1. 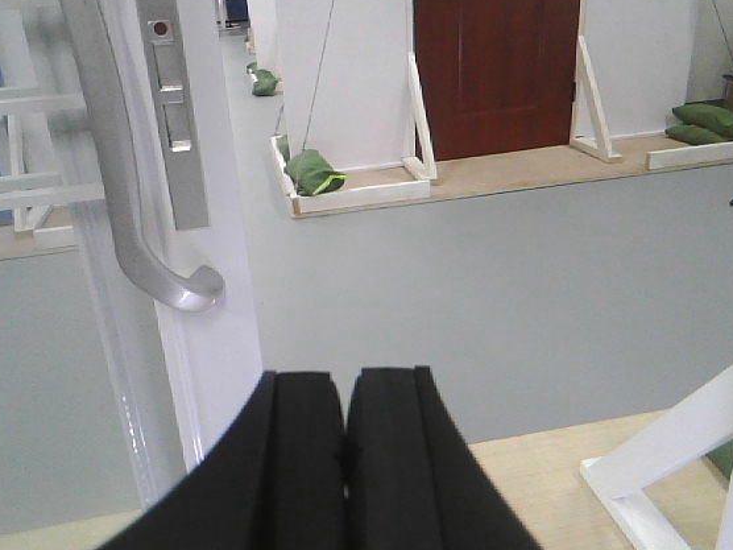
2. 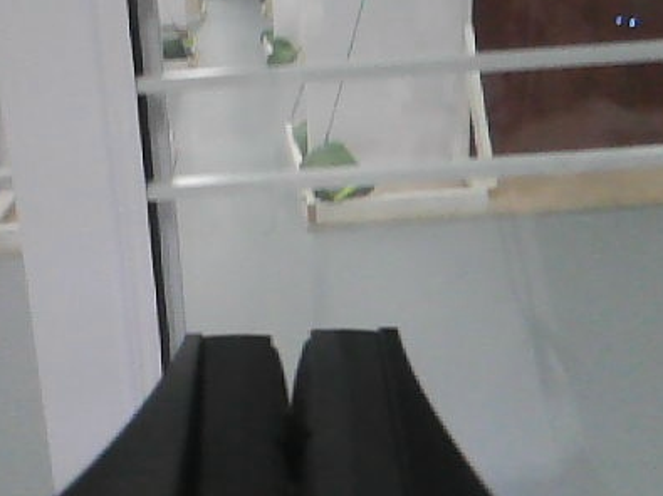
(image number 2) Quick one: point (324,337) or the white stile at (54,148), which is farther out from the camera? The white stile at (54,148).
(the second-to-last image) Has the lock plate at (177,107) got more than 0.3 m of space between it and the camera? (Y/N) Y.
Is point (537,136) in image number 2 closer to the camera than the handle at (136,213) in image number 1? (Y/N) N.
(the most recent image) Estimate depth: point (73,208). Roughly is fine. Approximately 0.5 m.
